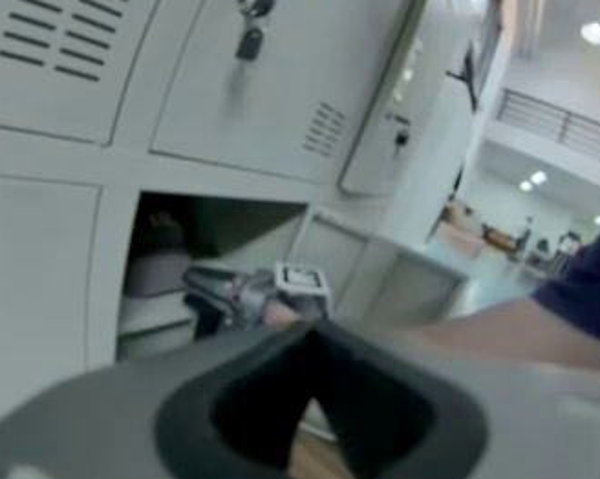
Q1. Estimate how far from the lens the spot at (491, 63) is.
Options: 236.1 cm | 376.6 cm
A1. 376.6 cm

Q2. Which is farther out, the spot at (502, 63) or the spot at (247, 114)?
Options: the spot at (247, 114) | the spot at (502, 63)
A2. the spot at (502, 63)

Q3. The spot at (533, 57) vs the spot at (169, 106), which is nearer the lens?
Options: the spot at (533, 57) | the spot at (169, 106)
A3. the spot at (169, 106)

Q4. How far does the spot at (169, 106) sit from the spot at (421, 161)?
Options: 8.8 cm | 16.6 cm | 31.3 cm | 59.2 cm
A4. 59.2 cm

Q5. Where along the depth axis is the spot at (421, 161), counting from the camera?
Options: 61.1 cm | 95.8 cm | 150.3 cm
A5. 61.1 cm

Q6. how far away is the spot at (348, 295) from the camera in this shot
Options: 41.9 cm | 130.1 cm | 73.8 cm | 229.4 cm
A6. 41.9 cm

